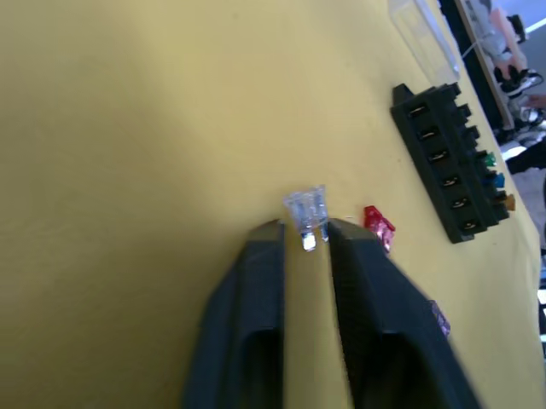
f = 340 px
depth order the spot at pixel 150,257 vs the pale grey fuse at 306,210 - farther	The pale grey fuse at 306,210
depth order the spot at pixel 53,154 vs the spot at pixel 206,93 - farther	The spot at pixel 206,93
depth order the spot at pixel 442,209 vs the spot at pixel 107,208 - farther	The spot at pixel 442,209
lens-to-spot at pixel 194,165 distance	8.8 cm
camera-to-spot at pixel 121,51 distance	8.3 cm
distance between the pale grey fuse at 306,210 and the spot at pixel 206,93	4.6 cm
